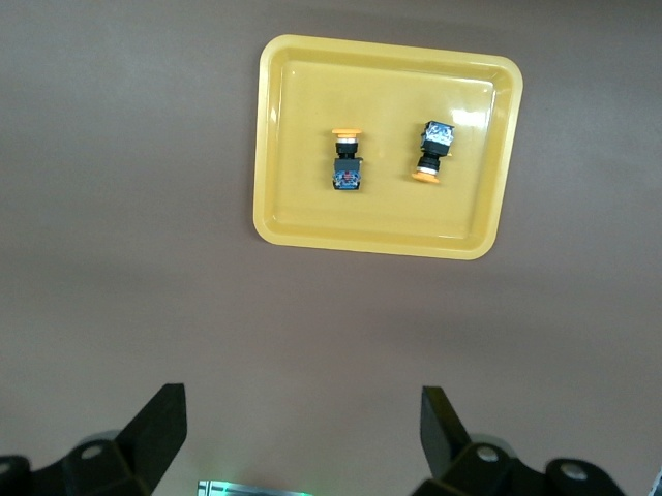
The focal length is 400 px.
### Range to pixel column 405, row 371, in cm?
Pixel column 405, row 371 sits about 62.5 cm away.

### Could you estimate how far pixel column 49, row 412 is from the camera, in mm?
It's about 635 mm away.

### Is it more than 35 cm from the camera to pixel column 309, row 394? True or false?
True.

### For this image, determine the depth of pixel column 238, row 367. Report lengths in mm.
Approximately 620 mm.

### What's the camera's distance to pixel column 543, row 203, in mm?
It's roughly 567 mm from the lens.

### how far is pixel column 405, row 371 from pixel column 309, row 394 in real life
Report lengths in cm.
approx 15.6 cm

